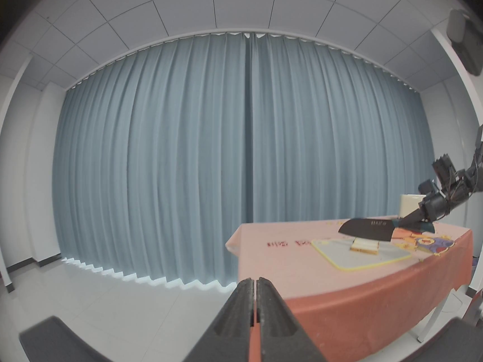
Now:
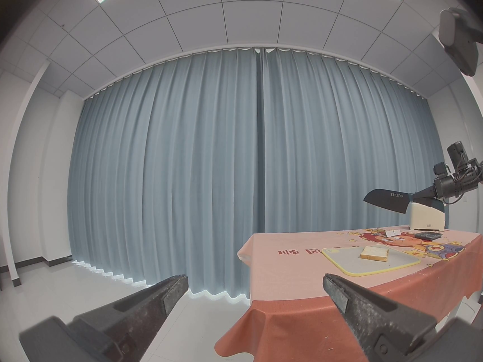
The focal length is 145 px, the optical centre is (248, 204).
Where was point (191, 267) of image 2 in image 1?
[181, 257]
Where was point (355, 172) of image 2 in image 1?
[345, 162]
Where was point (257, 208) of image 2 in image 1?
[245, 197]
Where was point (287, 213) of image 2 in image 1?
[276, 202]
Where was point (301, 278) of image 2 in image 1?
[291, 273]
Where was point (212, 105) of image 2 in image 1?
[199, 91]
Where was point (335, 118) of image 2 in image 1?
[326, 106]
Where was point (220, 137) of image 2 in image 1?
[207, 124]
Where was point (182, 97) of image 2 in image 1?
[167, 83]
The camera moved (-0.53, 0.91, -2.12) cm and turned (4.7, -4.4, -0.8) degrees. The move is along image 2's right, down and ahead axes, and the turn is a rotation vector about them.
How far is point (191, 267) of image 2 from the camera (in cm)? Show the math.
Match in image 1: (181, 257)
Lens distortion: too large to triangulate
Depth by eye ≈ 128.9 cm
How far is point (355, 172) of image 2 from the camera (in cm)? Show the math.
Match in image 1: (345, 162)
Lens distortion: too large to triangulate
Depth by eye ≈ 120.4 cm
